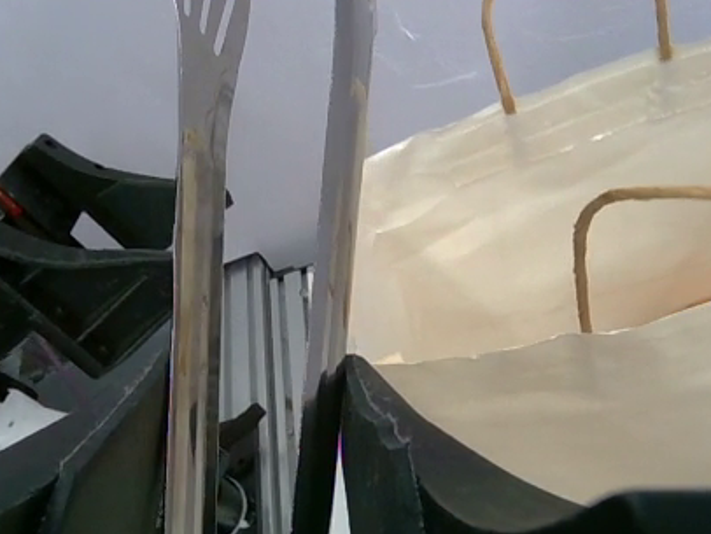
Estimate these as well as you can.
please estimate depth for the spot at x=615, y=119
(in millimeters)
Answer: Approximately 375mm.
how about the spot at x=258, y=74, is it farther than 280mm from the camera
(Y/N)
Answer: Y
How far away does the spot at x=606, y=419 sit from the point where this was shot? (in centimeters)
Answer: Maybe 33.7cm.
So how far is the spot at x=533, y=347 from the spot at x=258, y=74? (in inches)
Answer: Close to 17.3in.
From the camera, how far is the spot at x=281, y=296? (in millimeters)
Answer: Looks like 789mm.
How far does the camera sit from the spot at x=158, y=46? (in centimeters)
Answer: Roughly 59.7cm.
